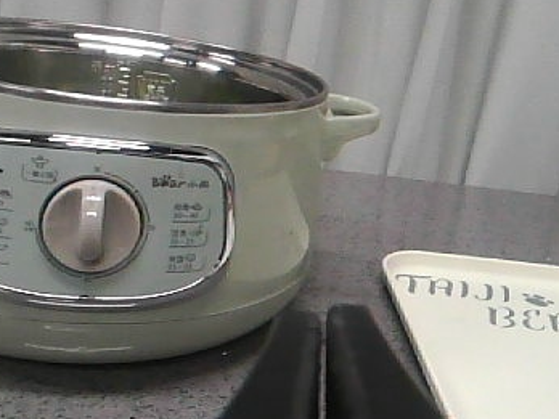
Say whether the pot located at [85, 198] is located less than 10 cm from the camera that shot this. (Y/N)
N
Say whether the point at [521, 77] is located less than 200 cm from the camera that shot this. (Y/N)
Y
Say whether the point at [460, 275] is located less than 90 cm from the camera that shot this. (Y/N)
Y
